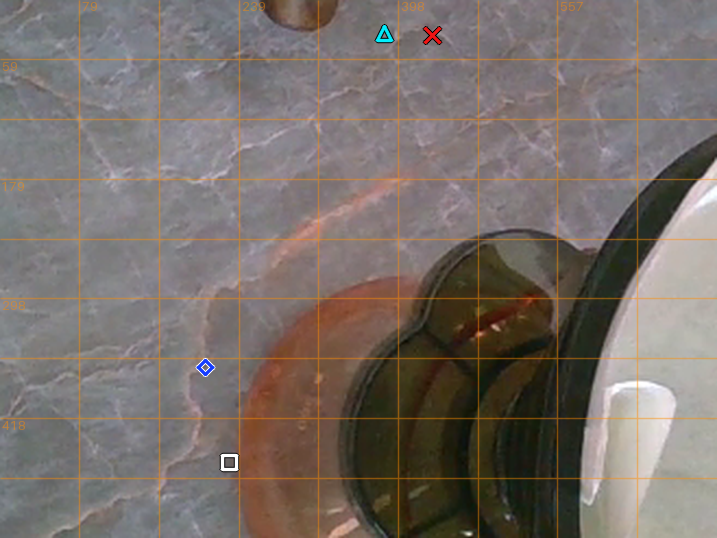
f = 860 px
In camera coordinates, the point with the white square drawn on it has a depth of 0.25 m.
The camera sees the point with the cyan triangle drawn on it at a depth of 0.28 m.
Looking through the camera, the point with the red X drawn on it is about 0.29 m away.
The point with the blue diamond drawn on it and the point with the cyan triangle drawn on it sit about 0.12 m from each other.
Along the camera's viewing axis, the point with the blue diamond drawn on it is 0.25 m out.
